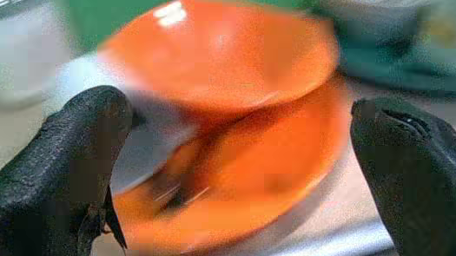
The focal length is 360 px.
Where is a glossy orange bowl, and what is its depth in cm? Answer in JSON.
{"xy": [214, 56], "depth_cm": 34.9}
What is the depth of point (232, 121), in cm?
28.7
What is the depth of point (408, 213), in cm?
7.3
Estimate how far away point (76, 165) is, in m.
0.068
